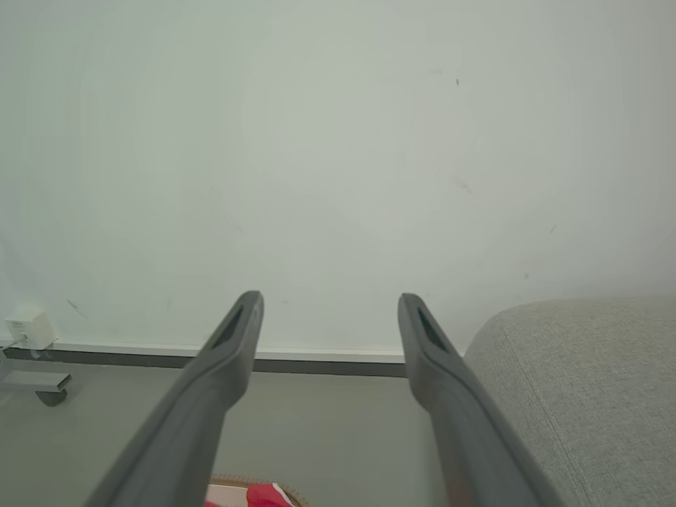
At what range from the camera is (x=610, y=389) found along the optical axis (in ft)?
0.881

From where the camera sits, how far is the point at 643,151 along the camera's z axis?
0.541 meters

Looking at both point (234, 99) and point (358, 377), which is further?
point (358, 377)

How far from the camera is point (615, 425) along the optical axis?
241 millimetres

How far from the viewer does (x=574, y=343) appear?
0.329 meters

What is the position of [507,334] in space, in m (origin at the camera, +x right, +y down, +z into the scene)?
(0.194, 0.093, 0.389)

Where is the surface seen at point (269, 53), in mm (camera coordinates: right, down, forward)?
(-110, -318, 568)

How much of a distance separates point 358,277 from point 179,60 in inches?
19.35

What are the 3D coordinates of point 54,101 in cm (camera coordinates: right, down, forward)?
(-53.0, -28.6, 63.8)

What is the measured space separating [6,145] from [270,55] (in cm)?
58.8

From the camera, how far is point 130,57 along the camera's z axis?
0.595m

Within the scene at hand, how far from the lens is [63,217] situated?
28.69 inches

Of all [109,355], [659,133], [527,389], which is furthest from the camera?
[109,355]

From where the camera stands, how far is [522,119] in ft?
1.807

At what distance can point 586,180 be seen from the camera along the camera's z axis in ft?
1.874

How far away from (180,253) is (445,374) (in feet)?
2.433

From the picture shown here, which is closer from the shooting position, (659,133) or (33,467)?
(659,133)

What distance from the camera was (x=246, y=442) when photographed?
25.11 inches

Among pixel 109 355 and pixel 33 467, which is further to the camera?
pixel 109 355

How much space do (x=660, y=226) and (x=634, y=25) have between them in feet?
1.056

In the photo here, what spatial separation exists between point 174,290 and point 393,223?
504 millimetres

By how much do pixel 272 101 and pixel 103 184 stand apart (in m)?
0.389

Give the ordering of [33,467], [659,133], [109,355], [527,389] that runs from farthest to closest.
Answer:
[109,355] > [33,467] > [659,133] > [527,389]
